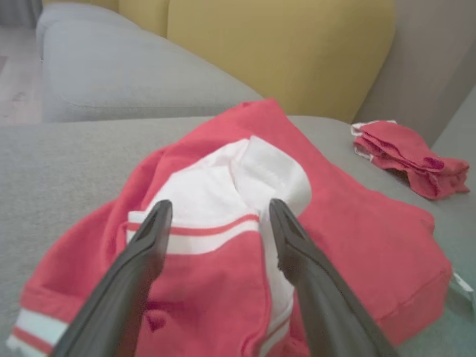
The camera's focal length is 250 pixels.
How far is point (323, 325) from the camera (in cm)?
6.4
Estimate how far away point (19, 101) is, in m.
1.136
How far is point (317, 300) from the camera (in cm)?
6.8
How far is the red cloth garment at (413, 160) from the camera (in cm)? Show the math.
Actual span ~ 20.2 cm
Opposite edges: (353, 125), (466, 191)
Span in the image = sqrt((466 - 353)**2 + (191 - 125)**2) = 131 px
Distance = focal length * actual span / span in the image = 250 * 20.2 / 131 = 38.5 cm
